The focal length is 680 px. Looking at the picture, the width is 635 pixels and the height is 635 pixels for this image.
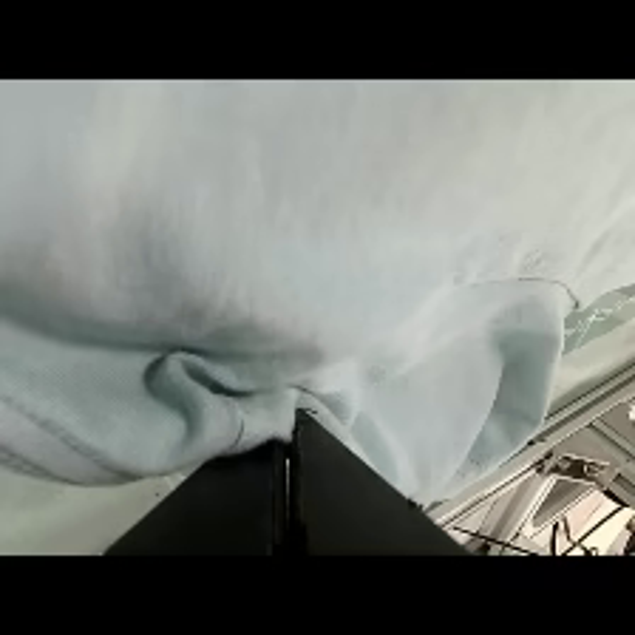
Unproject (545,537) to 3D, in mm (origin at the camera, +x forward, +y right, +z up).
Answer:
(583, 214, -179)

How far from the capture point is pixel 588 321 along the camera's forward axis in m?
0.31

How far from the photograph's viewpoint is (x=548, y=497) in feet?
1.62

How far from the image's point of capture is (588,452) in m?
0.37

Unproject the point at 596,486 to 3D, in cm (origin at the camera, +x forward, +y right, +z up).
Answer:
(37.6, 16.6, -8.7)

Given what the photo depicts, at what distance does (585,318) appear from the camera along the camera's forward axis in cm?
31.0

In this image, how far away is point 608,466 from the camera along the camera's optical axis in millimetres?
368

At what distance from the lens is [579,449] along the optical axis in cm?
37.0

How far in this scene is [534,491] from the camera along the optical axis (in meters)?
0.43

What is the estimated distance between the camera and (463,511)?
13.50 inches

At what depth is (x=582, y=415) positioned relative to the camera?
14.93 inches
